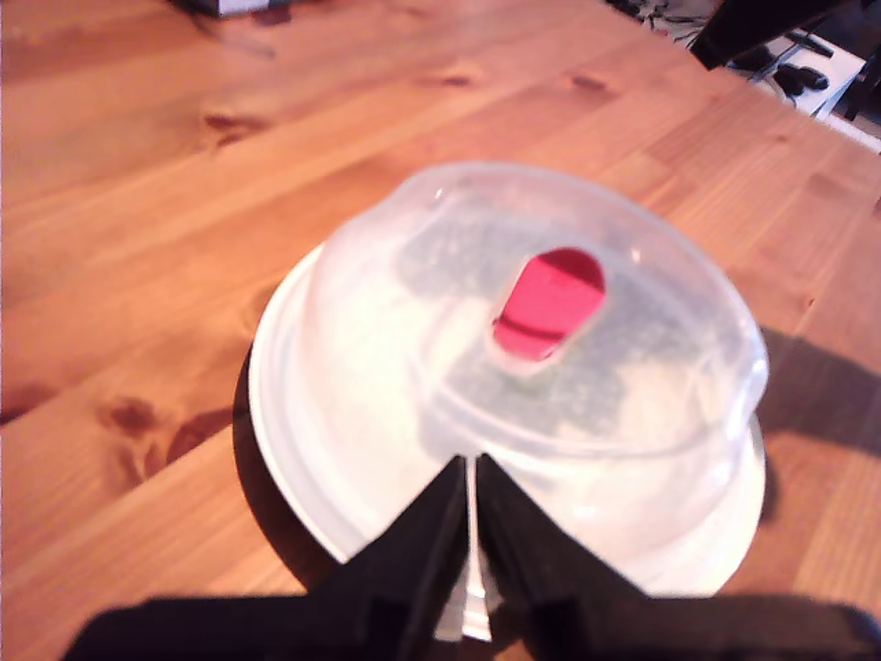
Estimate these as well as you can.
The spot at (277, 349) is 26 mm above the tabletop.
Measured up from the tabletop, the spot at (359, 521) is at 22 mm.
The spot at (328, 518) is 23 mm above the tabletop.
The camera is 203 mm above the tabletop.
